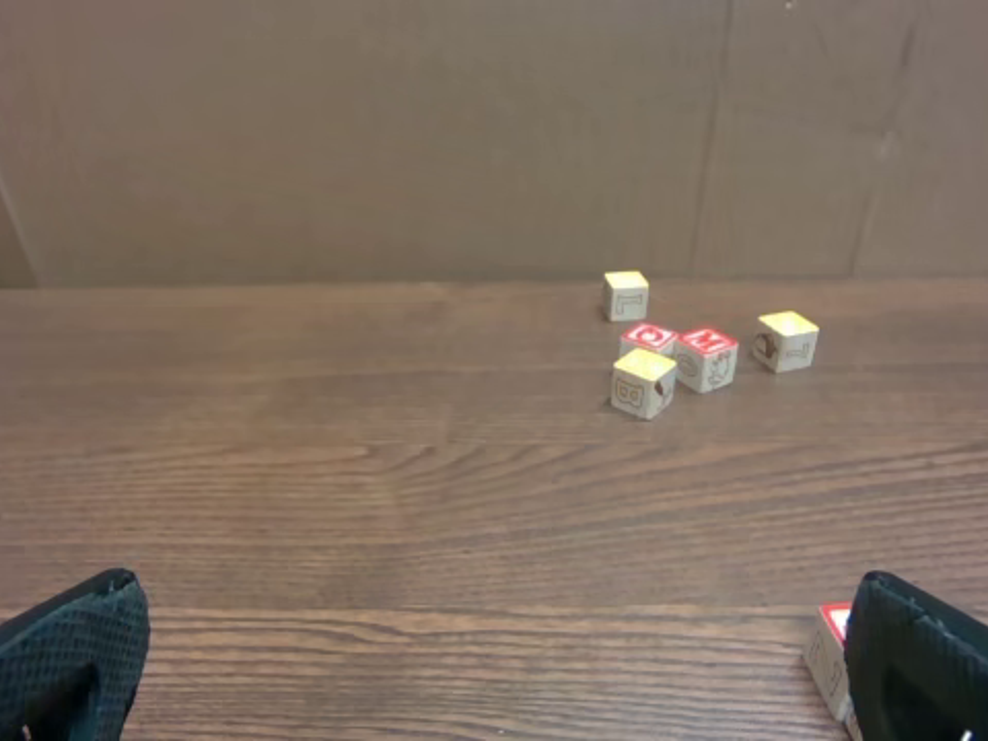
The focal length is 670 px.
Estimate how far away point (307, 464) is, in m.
0.392
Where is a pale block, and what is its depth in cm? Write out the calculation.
Pixel: (702, 348)
Opposite edges: (706, 328), (706, 392)
Size in pixels = 392 − 328 = 64 px
Actual size ≈ 4.3 cm
Distance = focal length × actual size / size in pixels = 670 × 4.3 / 64 = 45.0 cm
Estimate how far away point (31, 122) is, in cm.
58.7
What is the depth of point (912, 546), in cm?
32.5
